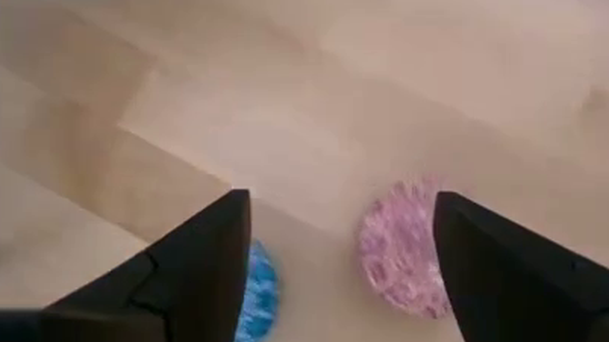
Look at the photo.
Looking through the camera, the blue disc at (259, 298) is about 233 millimeters away.
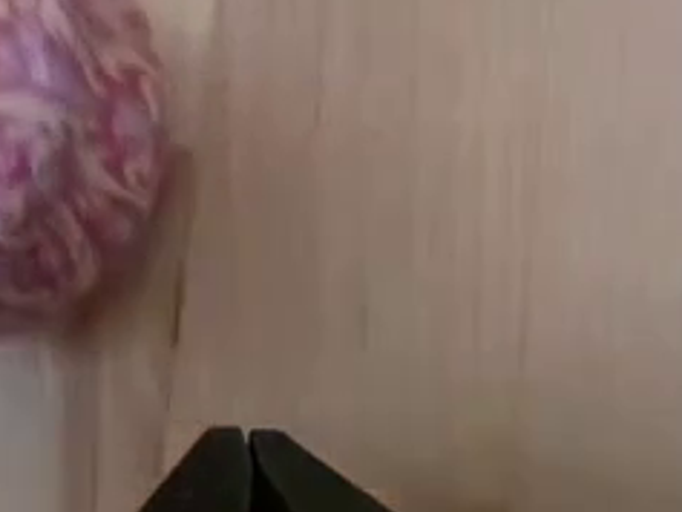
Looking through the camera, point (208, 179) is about 138 millimeters away.
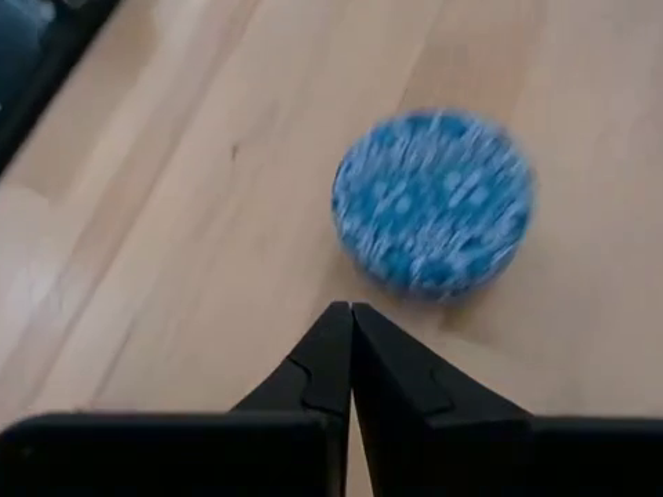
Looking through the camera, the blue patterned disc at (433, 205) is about 138 millimeters away.
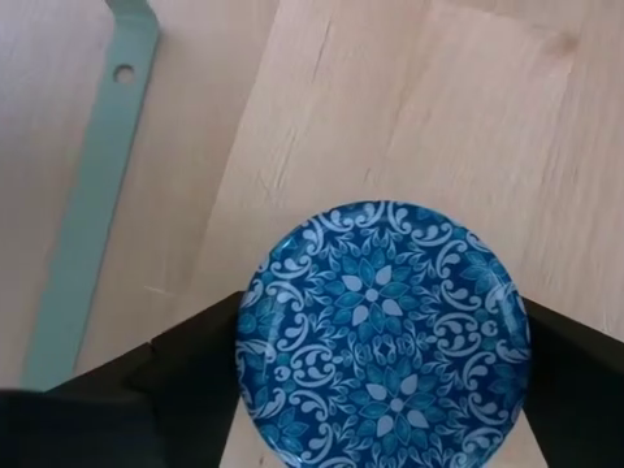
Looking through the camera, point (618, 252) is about 118 millimeters away.
